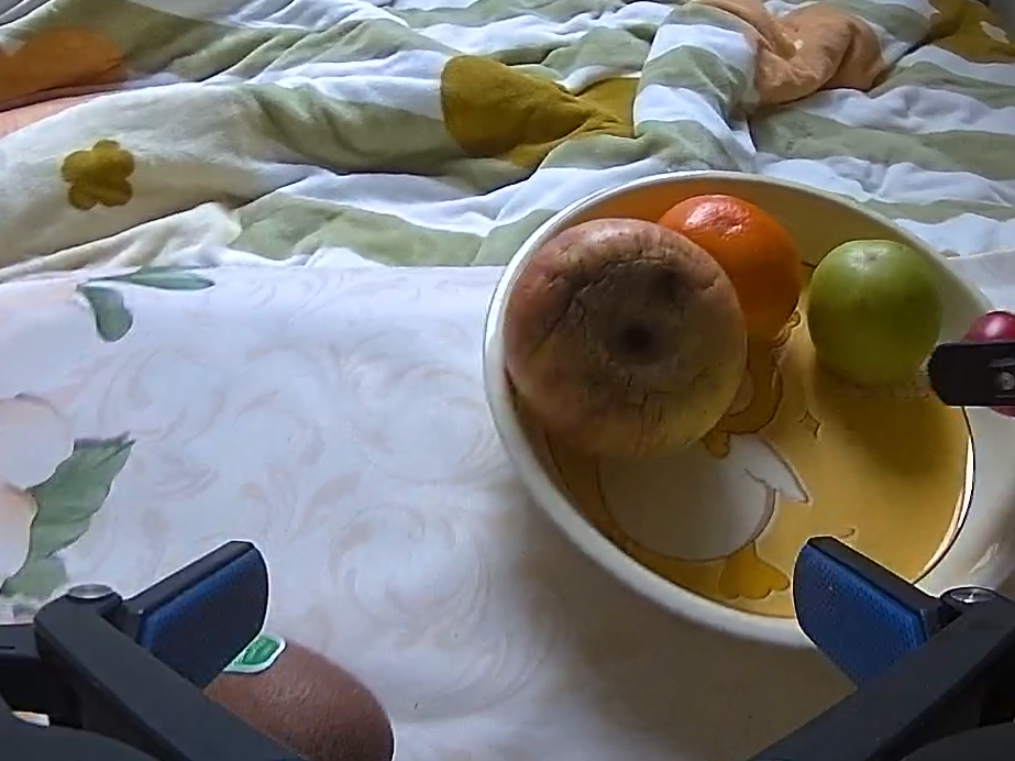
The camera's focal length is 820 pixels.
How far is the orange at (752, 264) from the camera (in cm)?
28.6
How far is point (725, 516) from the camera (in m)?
0.25
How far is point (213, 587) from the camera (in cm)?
12.0
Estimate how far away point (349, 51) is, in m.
0.71
